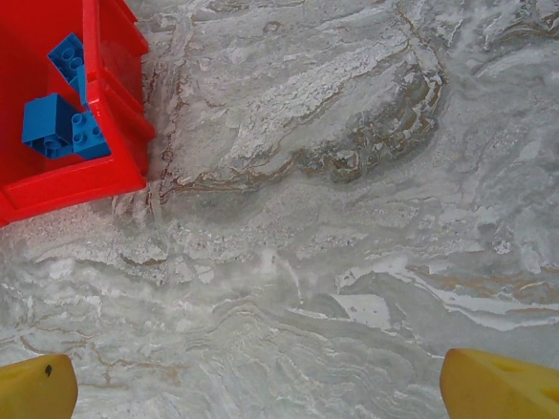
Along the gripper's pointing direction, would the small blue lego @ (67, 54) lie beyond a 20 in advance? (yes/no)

no

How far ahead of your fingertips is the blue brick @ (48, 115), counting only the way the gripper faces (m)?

About 0.238 m, forward only.

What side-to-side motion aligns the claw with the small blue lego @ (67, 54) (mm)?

About 161 mm left.

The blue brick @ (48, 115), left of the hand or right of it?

Left, judging by the image.

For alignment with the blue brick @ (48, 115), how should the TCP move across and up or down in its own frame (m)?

Go 0.165 m left and 0.029 m up.

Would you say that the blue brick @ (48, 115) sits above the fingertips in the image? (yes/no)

Yes.

